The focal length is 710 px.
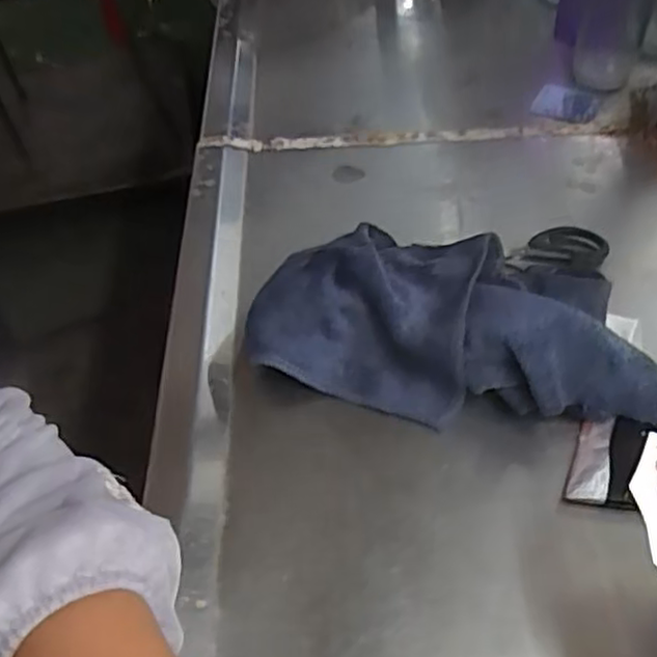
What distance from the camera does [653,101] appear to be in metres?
0.603

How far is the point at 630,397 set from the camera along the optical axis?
402mm

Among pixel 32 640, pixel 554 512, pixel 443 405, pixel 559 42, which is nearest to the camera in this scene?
pixel 32 640

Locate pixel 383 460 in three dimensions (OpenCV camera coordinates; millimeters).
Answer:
(31, 75, 404)

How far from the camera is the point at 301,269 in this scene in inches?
17.69

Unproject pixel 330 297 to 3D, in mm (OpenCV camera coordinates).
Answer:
(1, -19, 440)

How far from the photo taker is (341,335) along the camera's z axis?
1.447 ft

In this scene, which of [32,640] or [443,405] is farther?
[443,405]

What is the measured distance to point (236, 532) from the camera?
37.7 centimetres

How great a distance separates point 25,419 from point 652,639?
0.334 metres

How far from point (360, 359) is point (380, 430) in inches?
1.92

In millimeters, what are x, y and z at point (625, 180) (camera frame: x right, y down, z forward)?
(236, -118, 575)

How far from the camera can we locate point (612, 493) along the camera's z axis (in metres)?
0.378

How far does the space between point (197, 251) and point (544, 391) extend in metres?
0.278

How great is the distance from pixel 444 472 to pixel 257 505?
0.105 meters

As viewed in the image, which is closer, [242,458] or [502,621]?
[502,621]

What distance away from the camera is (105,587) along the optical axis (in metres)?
0.278

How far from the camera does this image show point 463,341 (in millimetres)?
401

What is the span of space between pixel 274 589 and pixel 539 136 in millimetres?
436

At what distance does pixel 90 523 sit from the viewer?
0.903ft

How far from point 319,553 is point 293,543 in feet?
0.050

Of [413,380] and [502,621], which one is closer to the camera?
[502,621]

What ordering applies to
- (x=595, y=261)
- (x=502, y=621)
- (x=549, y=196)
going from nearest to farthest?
(x=502, y=621) → (x=595, y=261) → (x=549, y=196)
